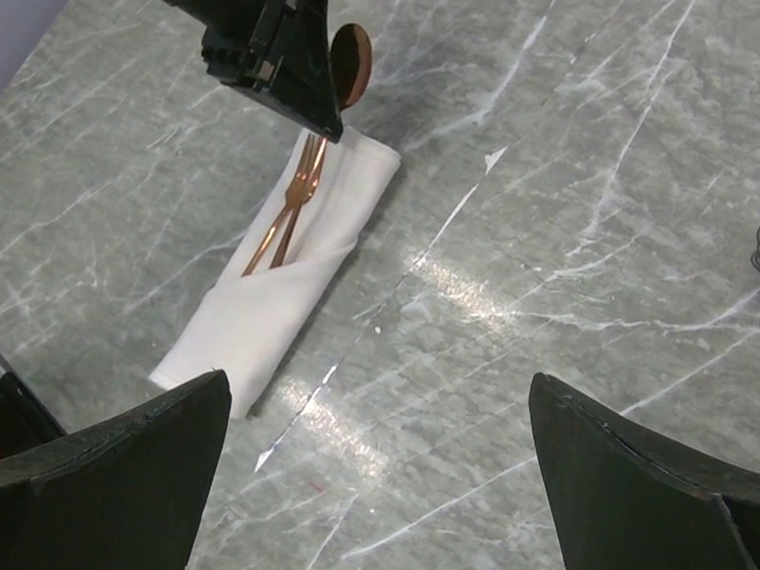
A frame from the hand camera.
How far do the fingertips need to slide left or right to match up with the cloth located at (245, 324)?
It's 0.115 m to the left.
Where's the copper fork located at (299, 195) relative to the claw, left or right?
I'm going with left.
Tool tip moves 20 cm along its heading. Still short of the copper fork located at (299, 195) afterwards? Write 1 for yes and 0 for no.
1
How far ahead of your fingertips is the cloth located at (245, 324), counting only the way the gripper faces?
Roughly 0.184 m.
